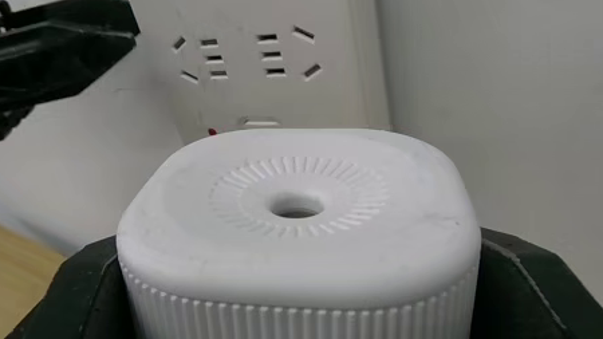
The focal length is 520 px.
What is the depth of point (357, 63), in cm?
16.0
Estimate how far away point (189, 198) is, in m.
0.09
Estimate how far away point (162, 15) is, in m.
0.18
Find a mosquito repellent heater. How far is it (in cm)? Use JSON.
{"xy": [296, 268], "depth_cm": 6.9}
